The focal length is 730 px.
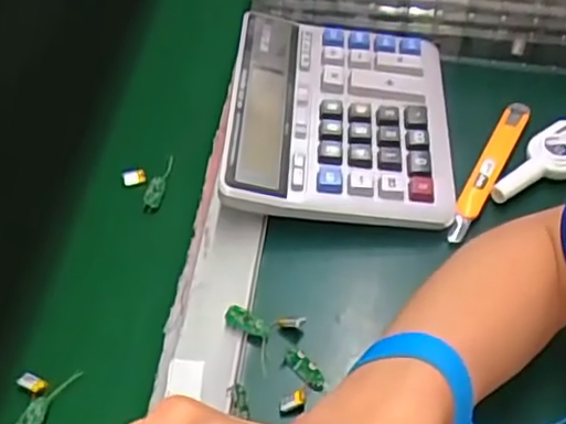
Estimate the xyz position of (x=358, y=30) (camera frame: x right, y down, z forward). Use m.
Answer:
(0.060, -0.144, 0.576)

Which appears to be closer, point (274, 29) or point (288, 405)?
point (288, 405)

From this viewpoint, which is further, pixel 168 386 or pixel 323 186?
pixel 323 186

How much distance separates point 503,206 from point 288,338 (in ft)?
0.57

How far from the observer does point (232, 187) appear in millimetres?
458

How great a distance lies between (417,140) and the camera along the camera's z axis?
50.0 centimetres

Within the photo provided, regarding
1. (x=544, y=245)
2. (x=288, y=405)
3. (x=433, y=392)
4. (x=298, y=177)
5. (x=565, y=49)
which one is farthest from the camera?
(x=565, y=49)

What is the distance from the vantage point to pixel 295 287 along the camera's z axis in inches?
18.28

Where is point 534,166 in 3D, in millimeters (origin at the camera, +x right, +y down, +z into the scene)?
(173, -31, 491)

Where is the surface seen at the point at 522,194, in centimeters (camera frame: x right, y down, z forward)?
(16.5, -1.2, 49.3)

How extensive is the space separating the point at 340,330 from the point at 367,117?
0.16 meters

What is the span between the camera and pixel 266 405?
0.41m

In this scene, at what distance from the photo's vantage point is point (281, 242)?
1.577 ft

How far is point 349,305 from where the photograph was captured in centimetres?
45.5

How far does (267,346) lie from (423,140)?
18.1cm

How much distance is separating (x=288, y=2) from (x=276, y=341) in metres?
0.28

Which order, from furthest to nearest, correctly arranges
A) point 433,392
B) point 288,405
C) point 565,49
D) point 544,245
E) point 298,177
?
1. point 565,49
2. point 298,177
3. point 288,405
4. point 544,245
5. point 433,392

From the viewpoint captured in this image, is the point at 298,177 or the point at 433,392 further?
the point at 298,177

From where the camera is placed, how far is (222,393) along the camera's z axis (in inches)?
16.27

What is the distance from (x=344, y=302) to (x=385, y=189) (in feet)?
0.26

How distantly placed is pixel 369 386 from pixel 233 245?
0.22m

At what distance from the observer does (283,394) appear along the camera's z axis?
413 mm

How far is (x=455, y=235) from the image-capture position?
473 millimetres
